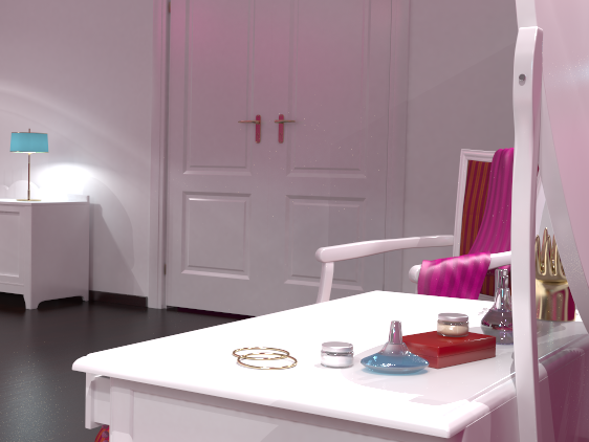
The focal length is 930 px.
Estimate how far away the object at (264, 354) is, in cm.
117.4
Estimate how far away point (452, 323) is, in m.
1.178
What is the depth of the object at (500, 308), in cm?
129.4
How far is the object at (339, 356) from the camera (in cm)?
111.6
